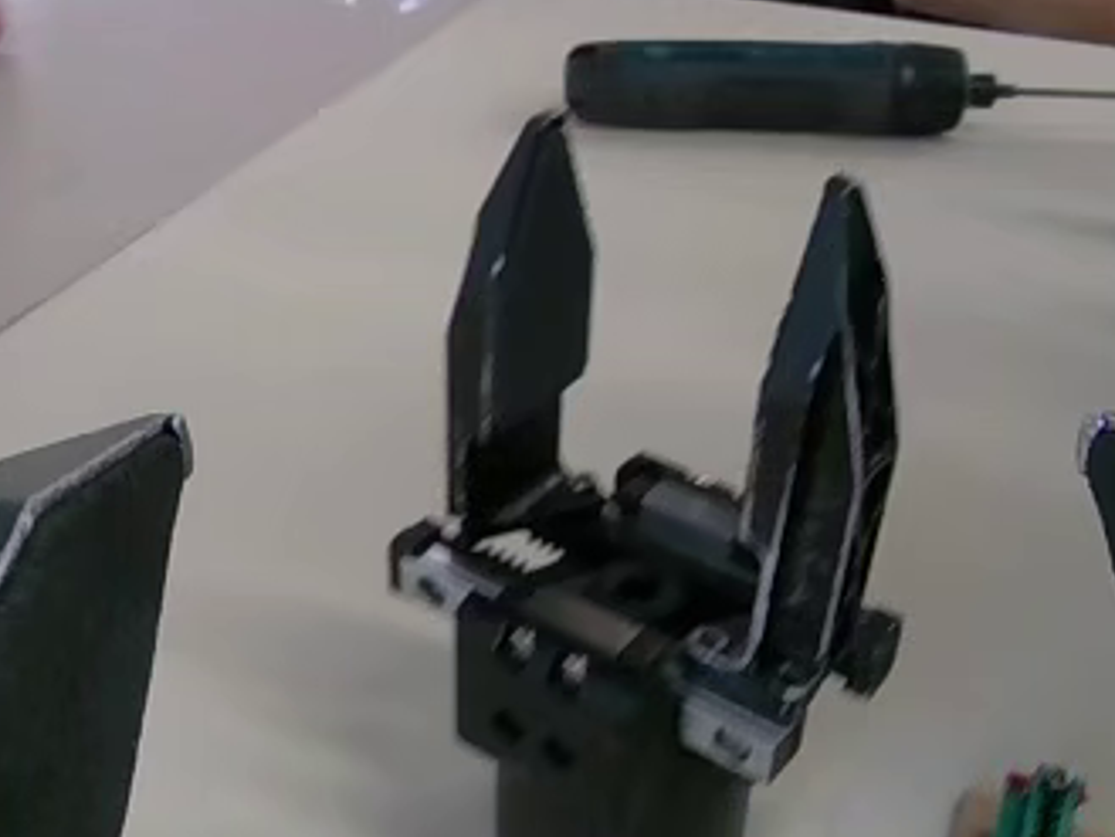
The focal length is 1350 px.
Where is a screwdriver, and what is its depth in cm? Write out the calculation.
Location: (801, 89)
Opposite edges: (869, 133), (871, 45)
Apparent span = √((871 − 869)² + (133 − 45)²) = 88 px
True span ≈ 3.6 cm
Depth = focal length × true span / apparent span = 1350 × 3.6 / 88 = 55.2 cm
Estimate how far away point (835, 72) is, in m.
0.552
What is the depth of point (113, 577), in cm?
8.6
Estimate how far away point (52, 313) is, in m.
0.431
